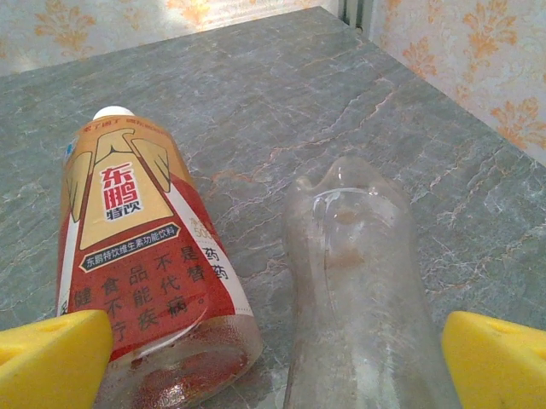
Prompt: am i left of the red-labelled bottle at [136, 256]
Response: No.

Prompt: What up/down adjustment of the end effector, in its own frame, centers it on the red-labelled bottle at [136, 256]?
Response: 0.003 metres up.

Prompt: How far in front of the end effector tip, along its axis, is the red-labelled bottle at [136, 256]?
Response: 0.030 metres.

